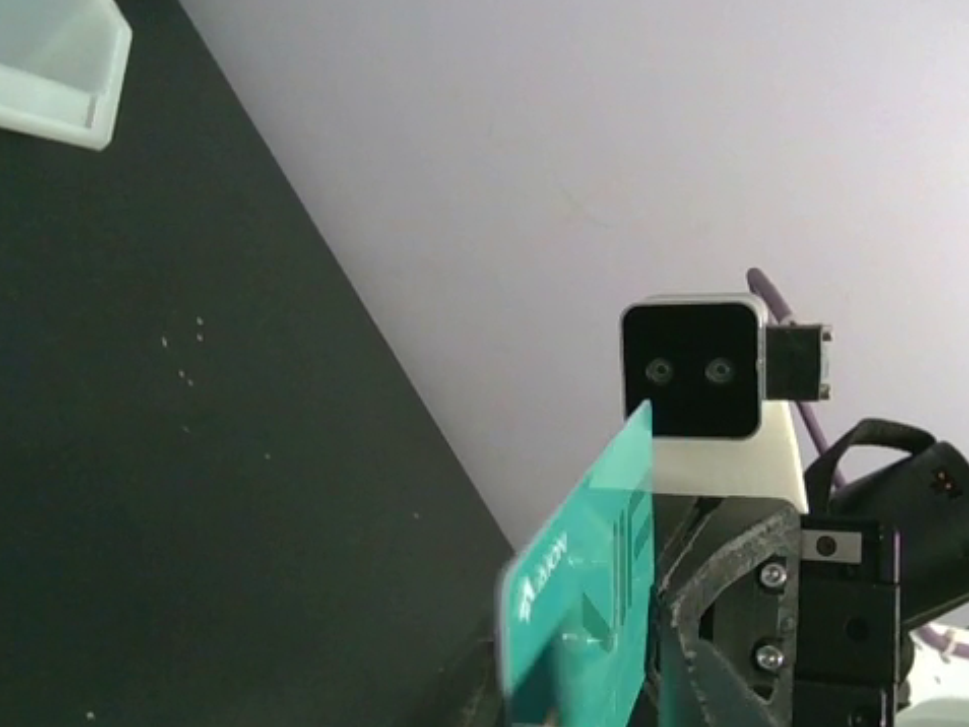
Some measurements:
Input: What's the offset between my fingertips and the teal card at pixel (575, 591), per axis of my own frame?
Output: left by 0.002 m, up by 0.005 m, forward by 0.011 m
